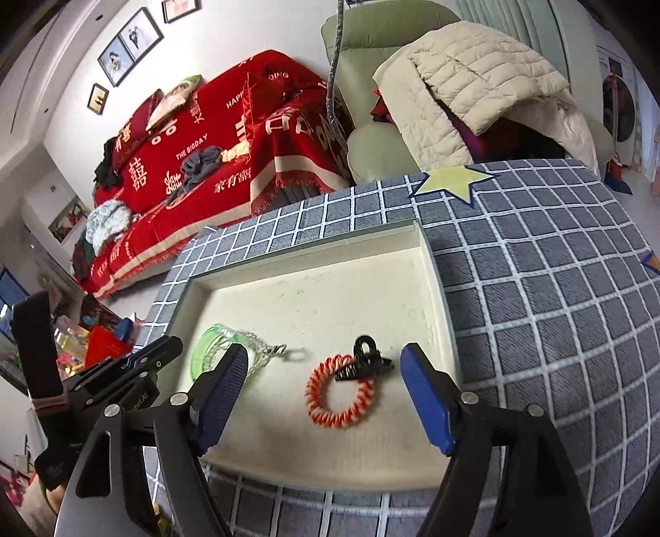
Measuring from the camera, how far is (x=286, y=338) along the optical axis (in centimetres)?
22.8

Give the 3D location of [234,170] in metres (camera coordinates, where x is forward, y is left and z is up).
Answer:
(0.984, 0.387, 0.486)

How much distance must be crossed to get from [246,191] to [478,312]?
0.932m

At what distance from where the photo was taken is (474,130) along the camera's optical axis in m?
0.363

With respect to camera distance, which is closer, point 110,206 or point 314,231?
point 314,231

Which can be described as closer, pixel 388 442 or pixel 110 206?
pixel 388 442

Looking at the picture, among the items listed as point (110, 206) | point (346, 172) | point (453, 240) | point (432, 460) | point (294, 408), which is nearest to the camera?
point (432, 460)

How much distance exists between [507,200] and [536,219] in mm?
44

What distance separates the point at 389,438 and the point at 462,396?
0.095 meters

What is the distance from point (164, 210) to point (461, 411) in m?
1.517

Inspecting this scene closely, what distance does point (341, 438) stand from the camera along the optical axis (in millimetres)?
154

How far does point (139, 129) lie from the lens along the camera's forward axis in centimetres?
120.3

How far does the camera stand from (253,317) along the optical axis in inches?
10.30

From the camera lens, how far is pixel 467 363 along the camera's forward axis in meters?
0.153

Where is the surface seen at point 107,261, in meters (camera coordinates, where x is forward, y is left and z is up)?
(1.445, 1.681, 0.162)

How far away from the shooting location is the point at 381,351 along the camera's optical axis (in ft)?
0.614

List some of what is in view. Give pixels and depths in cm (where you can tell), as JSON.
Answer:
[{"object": "bangle", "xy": [206, 351]}, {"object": "tablecloth", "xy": [536, 289], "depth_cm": 15.7}, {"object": "hair tie", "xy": [338, 393]}, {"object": "black clip", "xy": [363, 364], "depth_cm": 16.3}]

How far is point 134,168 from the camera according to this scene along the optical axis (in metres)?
1.463
